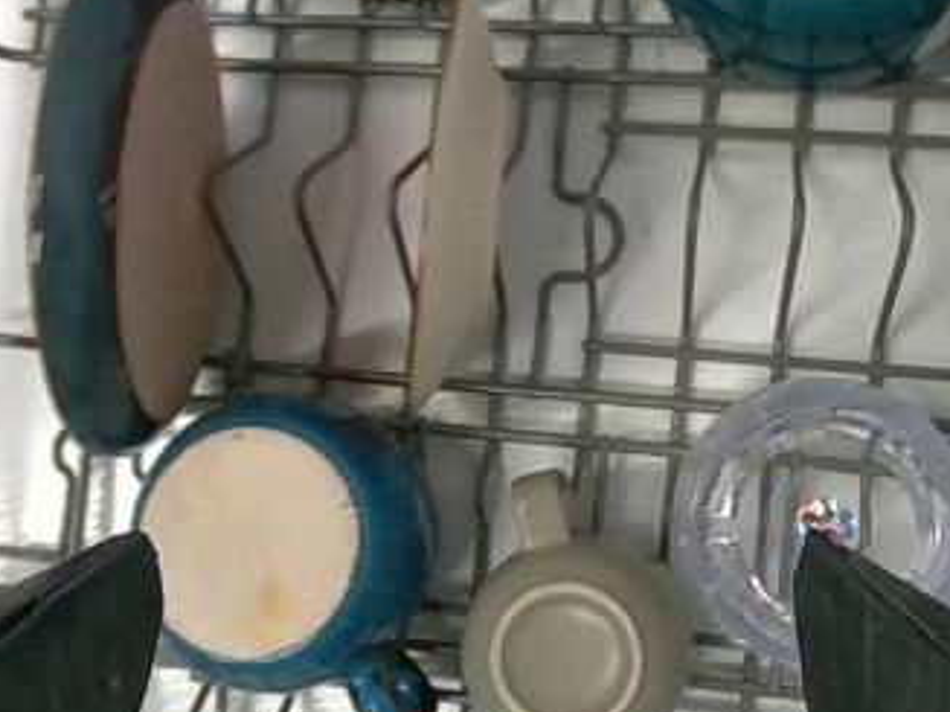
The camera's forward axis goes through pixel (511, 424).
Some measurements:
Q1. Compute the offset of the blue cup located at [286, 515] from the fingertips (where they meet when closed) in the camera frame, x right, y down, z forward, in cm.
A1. (-5.4, 0.6, 15.4)

